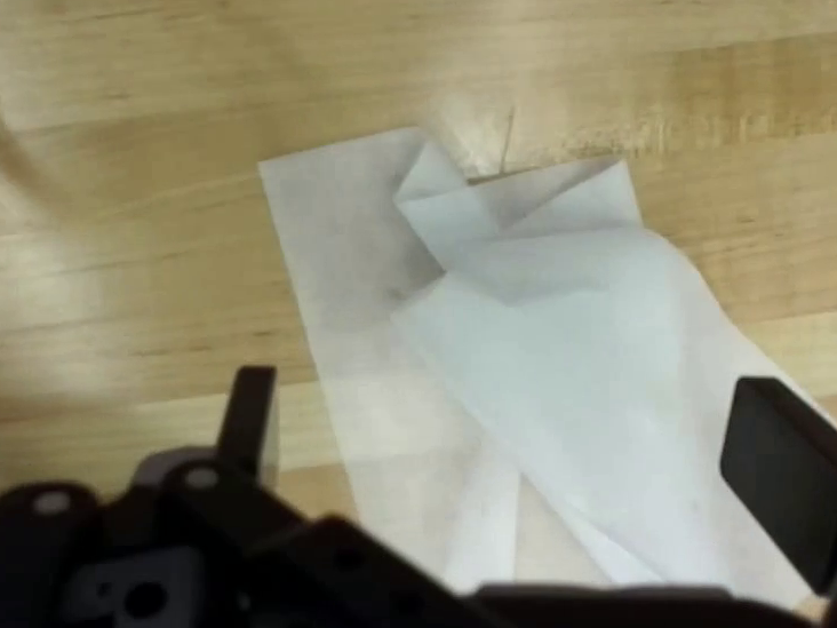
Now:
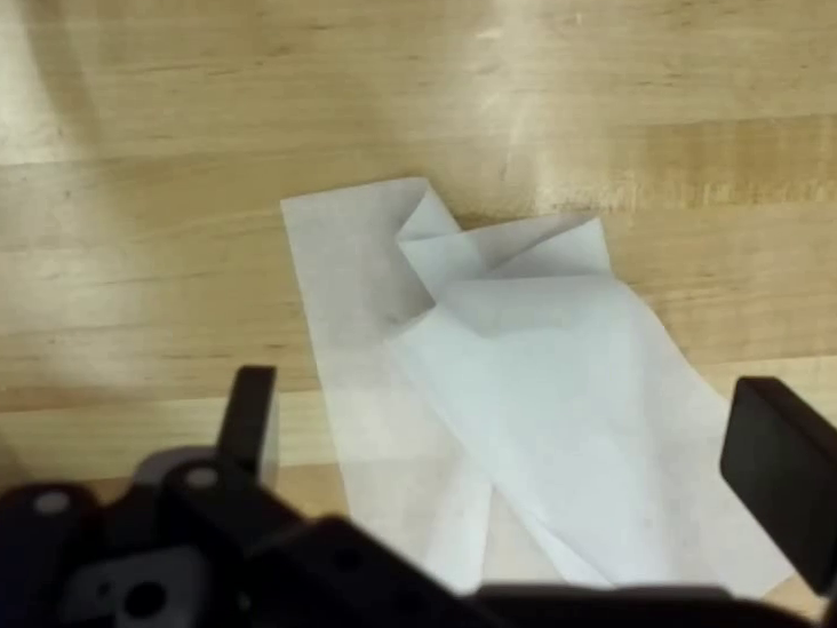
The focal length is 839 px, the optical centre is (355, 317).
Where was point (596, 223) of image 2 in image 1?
[621, 168]
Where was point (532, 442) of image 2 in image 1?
[561, 423]
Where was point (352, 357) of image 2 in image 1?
[352, 340]
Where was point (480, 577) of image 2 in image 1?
[512, 581]
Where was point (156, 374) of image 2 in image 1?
[128, 374]
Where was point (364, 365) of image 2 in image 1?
[366, 348]
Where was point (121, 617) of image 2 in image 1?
on the gripper
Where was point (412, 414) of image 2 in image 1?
[424, 401]
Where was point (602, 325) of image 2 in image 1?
[632, 285]
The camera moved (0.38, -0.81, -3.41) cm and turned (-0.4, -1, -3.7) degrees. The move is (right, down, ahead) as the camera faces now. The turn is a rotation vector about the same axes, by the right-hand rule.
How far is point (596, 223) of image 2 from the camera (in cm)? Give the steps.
Same point in image 1: (621, 168)
Lens distortion: small
Without the rotation = (621, 168) rotated by (0.4, 1, 3.7) degrees = (647, 179)
Shift in x = 647 − 596 = 51 px
Pixels from centre = 647 − 355 = 292 px
Depth = (focal length × move right − pixels from centre × move ahead) ÷ shift = (839 × 0.38 − 292 × (-3.41)) ÷ 51 = (318.82 − (-995.72)) ÷ 51 = 1314.54 ÷ 51 = 25.8 cm
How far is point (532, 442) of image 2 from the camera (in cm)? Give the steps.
Same point in image 1: (561, 423)
Lens distortion: small
Without the rotation = (561, 423) rotated by (0.4, 1, 3.7) degrees = (569, 431)
Shift in x = 569 − 532 = 37 px
Pixels from centre = 569 − 355 = 214 px
Depth = (focal length × move right − pixels from centre × move ahead) ÷ shift = (839 × 0.38 − 214 × (-3.41)) ÷ 37 = (318.82 − (-729.74)) ÷ 37 = 1048.56 ÷ 37 = 28.3 cm
